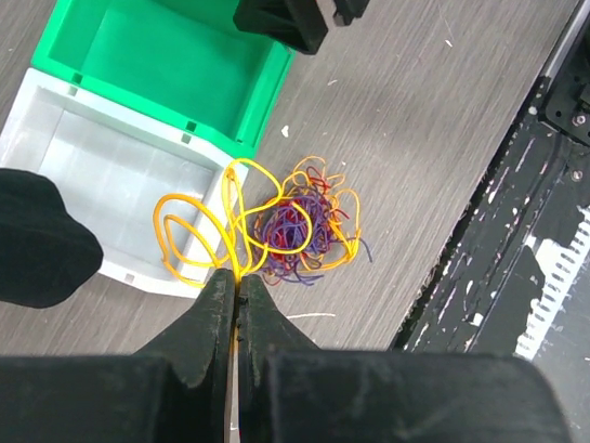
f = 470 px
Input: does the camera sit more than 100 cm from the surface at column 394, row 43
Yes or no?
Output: No.
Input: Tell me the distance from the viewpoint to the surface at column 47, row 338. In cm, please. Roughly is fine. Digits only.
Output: 39
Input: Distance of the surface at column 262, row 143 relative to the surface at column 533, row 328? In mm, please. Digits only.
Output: 329
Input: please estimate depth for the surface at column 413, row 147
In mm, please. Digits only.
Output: 468
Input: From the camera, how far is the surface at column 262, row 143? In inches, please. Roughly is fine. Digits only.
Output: 17
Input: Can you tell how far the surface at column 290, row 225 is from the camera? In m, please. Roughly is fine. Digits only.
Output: 0.41
